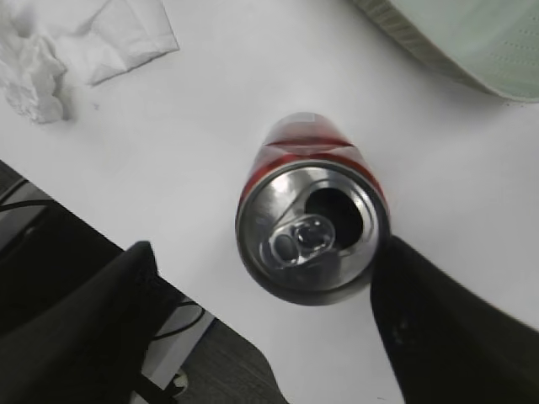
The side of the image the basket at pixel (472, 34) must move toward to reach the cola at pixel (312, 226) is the left.
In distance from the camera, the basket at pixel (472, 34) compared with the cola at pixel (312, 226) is farther.
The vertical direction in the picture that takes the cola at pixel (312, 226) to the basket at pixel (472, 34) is up.
